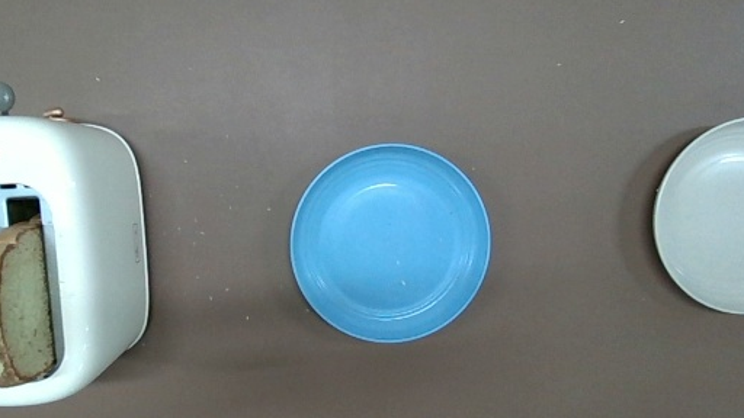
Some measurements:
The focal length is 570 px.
Is the toaster's pixel x-coordinate less than half the image width?
[A] no
[B] yes
Answer:
[B]
After a horizontal flip (left swapped with right), which half of the image would the toaster be in, left or right?
[A] right
[B] left
Answer:
[A]
